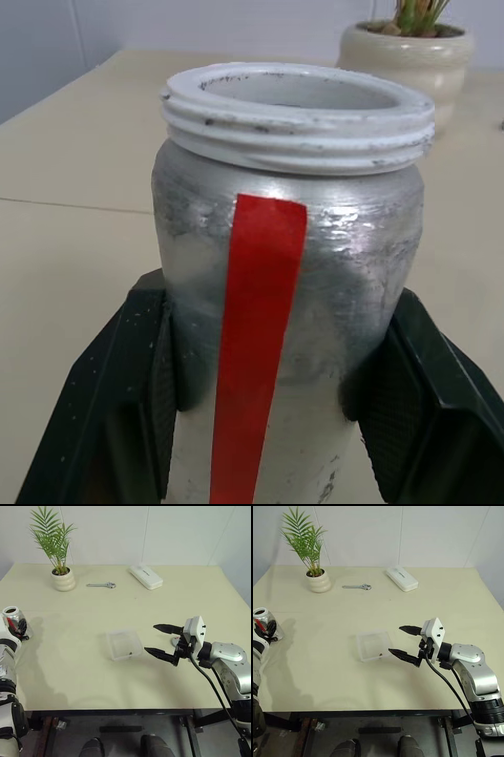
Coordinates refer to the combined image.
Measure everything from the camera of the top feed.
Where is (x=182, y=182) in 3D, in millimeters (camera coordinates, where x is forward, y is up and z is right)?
(61, 10, -10)

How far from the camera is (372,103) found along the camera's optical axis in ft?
0.256

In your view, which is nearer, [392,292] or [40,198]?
[392,292]

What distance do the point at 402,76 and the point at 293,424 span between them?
0.339m

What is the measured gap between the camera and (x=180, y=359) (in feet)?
0.234

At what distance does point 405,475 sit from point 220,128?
0.059 meters

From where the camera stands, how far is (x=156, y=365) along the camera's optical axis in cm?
6.2

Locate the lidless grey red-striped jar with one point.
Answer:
(288, 285)

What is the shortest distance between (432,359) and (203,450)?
0.044 meters

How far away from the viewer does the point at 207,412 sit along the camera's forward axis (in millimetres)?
72

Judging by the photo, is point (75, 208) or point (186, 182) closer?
point (186, 182)

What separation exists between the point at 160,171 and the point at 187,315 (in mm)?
23

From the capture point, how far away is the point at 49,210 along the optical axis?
253mm

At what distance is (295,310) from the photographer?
0.061m

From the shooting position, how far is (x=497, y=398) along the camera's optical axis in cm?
6.1

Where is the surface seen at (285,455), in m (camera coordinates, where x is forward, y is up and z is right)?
(0.074, -0.037, 0.006)

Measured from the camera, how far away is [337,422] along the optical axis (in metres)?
0.075
